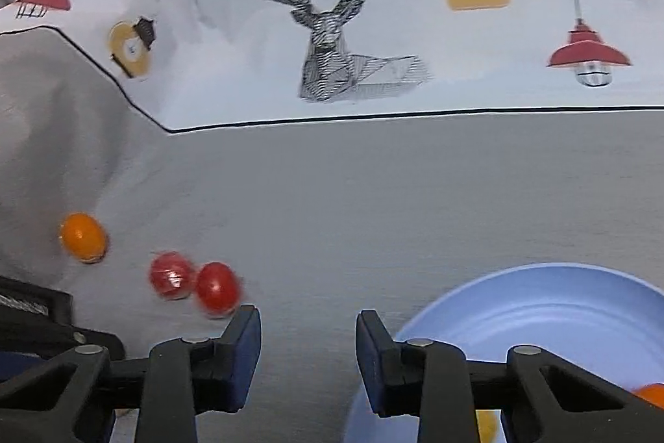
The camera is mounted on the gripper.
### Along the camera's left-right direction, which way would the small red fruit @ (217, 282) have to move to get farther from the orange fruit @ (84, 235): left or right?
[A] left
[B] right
B

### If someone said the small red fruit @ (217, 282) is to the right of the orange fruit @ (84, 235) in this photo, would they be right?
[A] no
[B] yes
B

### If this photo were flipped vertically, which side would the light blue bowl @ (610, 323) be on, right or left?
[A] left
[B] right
B

